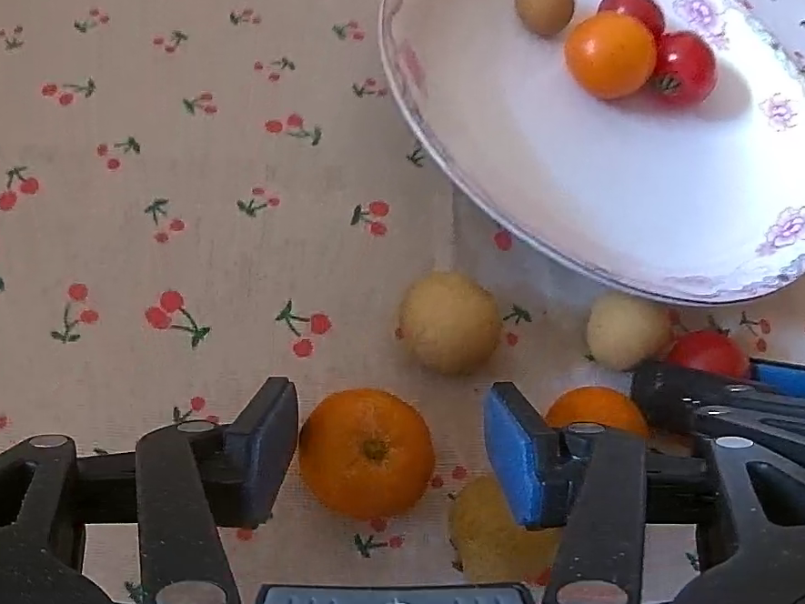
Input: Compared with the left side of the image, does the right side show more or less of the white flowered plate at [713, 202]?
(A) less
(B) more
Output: (B) more
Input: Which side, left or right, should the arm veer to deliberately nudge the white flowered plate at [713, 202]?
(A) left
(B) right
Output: (B) right
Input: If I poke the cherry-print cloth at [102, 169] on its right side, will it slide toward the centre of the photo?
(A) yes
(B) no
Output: (B) no
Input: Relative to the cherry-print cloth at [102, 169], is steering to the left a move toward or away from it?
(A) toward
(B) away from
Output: (A) toward
